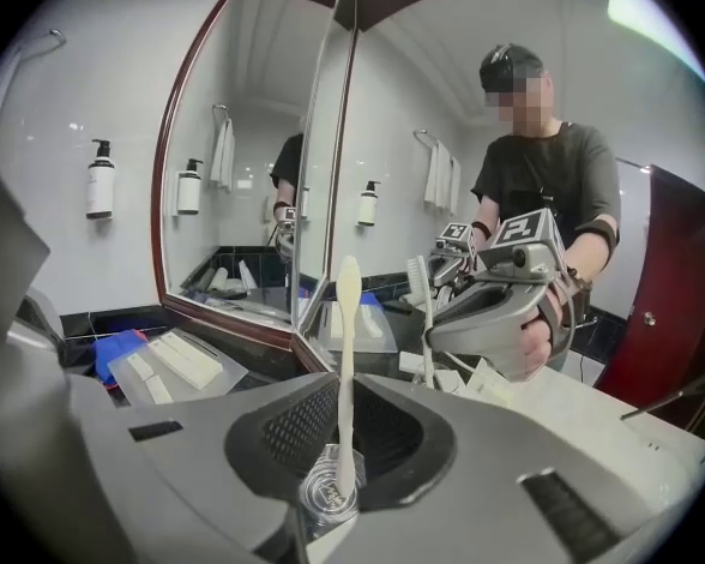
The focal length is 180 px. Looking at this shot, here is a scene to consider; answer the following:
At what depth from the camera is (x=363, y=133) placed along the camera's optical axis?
1.846 feet

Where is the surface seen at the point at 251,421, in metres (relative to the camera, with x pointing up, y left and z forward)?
(-0.048, 0.034, 0.048)

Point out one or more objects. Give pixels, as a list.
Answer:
- clear glass cup [325,495]
- white toothbrush [348,365]

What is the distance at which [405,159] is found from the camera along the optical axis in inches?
29.48

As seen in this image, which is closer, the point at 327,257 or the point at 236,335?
the point at 236,335

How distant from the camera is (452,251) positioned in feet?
1.296

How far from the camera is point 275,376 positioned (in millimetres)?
318

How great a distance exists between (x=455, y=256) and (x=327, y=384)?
1.314ft

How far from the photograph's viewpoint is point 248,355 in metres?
0.314

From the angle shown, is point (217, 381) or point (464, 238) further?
point (464, 238)

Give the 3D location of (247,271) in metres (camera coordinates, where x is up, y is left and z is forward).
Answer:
(0.066, 0.683, 1.075)

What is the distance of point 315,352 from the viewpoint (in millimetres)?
241

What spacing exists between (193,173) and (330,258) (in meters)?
0.510

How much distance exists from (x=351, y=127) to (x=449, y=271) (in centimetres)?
58.4

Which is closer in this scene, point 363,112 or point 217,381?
point 217,381

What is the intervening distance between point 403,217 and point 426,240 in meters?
0.319

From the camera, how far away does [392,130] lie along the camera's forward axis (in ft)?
2.114

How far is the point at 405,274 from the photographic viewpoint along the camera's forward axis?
3.418 ft
